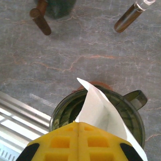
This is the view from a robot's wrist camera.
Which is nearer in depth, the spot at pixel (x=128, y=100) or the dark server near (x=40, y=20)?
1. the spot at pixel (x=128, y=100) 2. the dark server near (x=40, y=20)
1.
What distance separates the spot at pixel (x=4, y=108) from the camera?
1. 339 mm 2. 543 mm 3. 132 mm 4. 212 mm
1.
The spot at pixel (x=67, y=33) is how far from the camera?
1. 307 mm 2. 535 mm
1.
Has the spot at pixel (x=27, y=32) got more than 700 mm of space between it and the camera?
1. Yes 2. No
2.
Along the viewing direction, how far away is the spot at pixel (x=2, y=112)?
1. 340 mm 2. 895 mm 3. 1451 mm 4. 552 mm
1.
